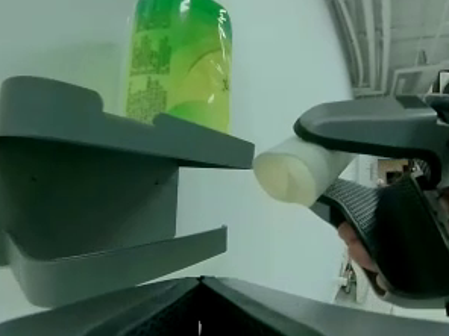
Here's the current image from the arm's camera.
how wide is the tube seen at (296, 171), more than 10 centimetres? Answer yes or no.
no
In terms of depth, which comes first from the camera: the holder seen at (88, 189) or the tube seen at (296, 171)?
the tube
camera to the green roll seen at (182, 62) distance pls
13.4 centimetres
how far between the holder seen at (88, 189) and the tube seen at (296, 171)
14.7 centimetres
